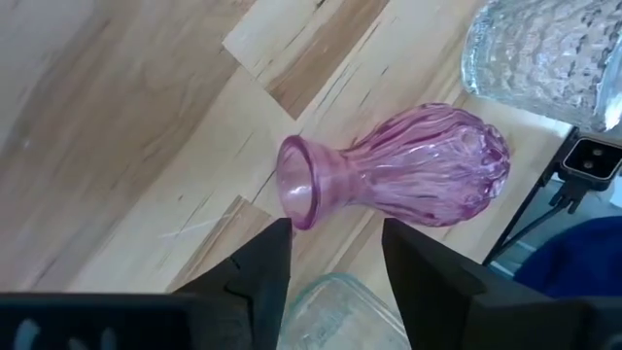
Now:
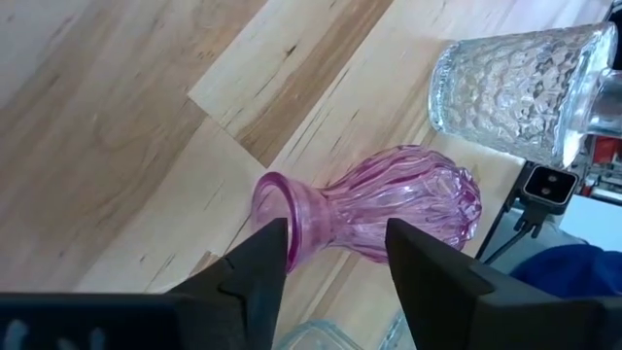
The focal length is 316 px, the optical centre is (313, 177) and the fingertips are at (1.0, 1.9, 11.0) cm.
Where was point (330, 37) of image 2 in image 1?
out of view
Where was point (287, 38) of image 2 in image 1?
out of view
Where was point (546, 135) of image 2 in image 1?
[587, 94]
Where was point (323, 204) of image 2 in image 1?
[343, 165]
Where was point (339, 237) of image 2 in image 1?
[360, 196]
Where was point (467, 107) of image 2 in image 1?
[503, 66]
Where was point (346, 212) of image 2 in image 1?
[366, 172]
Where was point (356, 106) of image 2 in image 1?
[385, 62]
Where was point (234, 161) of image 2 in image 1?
[264, 112]
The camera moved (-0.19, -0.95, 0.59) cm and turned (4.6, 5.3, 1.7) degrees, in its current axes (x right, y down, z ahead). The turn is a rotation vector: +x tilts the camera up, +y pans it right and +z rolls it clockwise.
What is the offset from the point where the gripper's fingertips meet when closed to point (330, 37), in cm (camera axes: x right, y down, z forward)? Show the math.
Match in image 1: out of view, so can't triangulate
Depth by eye ≈ 13.2 cm
Right of the camera = (x - centre x) × depth / focal length = (330 - 313) × 13.2 / 316 = 0.7 cm
Down from the camera = (y - centre y) × depth / focal length = (37 - 177) × 13.2 / 316 = -5.8 cm
Offset = (right, down, depth) - fingertips = (0.7, -5.8, 13.2) - (1.0, 1.9, 11.0) = (-0.3, -7.7, 2.2) cm
Would the fingertips close on that exact spot? no
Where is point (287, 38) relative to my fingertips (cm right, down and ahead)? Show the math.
Match in image 1: out of view, so can't triangulate
Depth by eye ≈ 11.9 cm
Right of the camera = (x - centre x) × depth / focal length = (287 - 313) × 11.9 / 316 = -1.0 cm
Down from the camera = (y - centre y) × depth / focal length = (38 - 177) × 11.9 / 316 = -5.2 cm
Offset = (right, down, depth) - fingertips = (-1.0, -5.2, 11.9) - (1.0, 1.9, 11.0) = (-2.0, -7.1, 0.9) cm
Would the fingertips close on that exact spot? no
